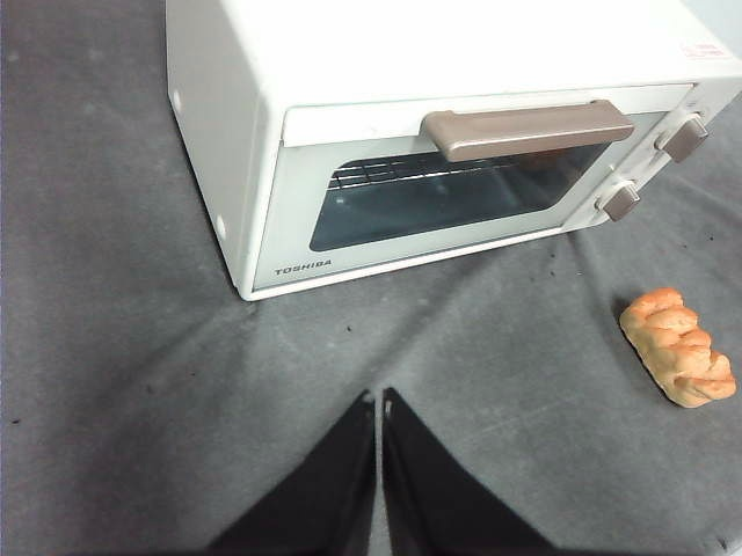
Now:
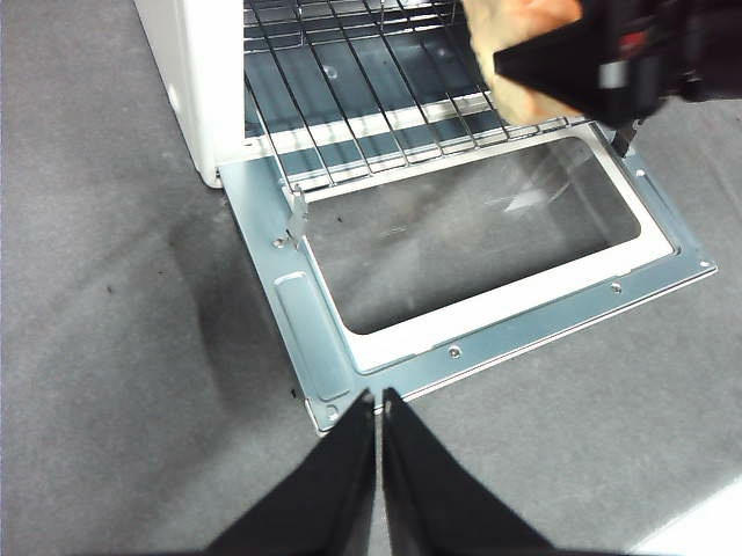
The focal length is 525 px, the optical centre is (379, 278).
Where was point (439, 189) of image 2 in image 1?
[435, 304]
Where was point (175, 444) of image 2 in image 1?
[202, 537]
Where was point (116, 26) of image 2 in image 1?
[161, 154]
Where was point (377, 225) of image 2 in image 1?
[381, 334]
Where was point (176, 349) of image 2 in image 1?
[205, 446]
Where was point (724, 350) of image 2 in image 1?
[680, 455]
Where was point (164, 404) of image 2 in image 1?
[193, 499]
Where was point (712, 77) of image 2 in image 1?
moved
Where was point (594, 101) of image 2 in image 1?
moved
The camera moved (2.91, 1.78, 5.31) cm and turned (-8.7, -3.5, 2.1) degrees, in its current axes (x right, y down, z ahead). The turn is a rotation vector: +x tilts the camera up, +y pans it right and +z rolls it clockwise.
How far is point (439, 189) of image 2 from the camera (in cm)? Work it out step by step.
Match in image 1: (435, 304)
Lens distortion: small
Corrected for the turn = (435, 304) rotated by (8.7, 3.5, -2.1) degrees = (468, 221)
Parallax in y = 221 - 189 = 32 px
Pixels from centre = 221 - 278 = -57 px
Depth = (focal length · move down - pixels from centre · move ahead) / parallax = (525 · 1.78 - (-57) · 5.31) / 32 = (934.5 - (-302.67)) / 32 = 1237.17 / 32 = 38.7 cm
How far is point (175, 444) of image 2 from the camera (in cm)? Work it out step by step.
Match in image 1: (202, 537)
Lens distortion: small
Corrected for the turn = (202, 537) rotated by (8.7, 3.5, -2.1) degrees = (254, 446)
Parallax in x = 254 - 175 = 79 px
Pixels from centre = 254 - 379 = -125 px
Depth = (focal length · move right - pixels from centre · move ahead) / parallax = (525 · 2.91 - (-125) · 5.31) / 79 = (1527.75 - (-663.75)) / 79 = 2191.5 / 79 = 27.7 cm
